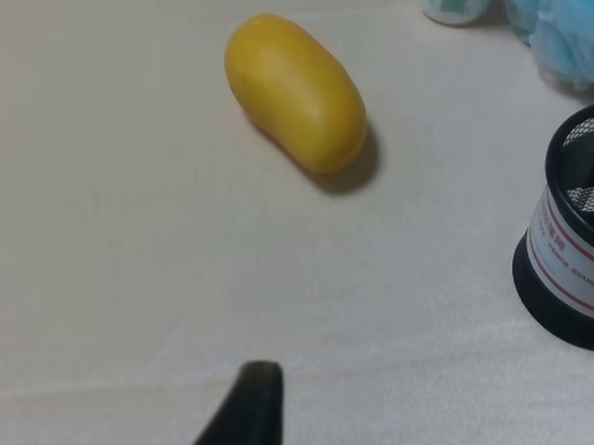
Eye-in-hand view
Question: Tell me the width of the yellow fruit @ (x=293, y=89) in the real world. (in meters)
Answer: Roughly 0.060 meters

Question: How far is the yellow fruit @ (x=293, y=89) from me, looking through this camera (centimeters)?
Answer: Roughly 41.4 centimeters

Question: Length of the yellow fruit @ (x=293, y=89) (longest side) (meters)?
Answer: Roughly 0.106 meters

